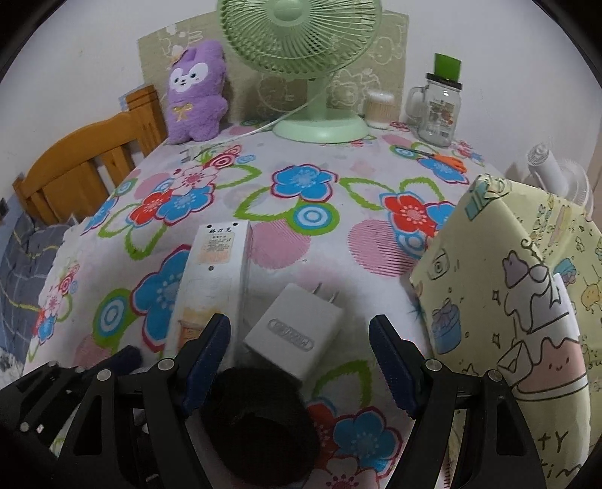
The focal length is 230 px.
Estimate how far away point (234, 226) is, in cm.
17.6
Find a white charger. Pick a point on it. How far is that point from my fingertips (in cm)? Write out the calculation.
Where the fingertips would meet: pixel (300, 321), depth: about 12.9 cm
White charger: pixel (300, 325), depth: about 11.9 cm
Ahead = object depth - fingertip depth = 11.9 - 12.9 = -1.0 cm
Right of the fingertips: about -0.1 cm
Down from the fingertips: about -0.1 cm
Distance = sqrt(ahead^2 + right^2 + down^2) = sqrt((-1.0)^2 + (-0.1)^2 + (-0.1)^2) = 1.0 cm
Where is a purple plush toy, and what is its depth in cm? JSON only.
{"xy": [197, 106], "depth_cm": 32.8}
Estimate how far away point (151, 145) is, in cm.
42.8
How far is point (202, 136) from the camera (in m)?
0.369
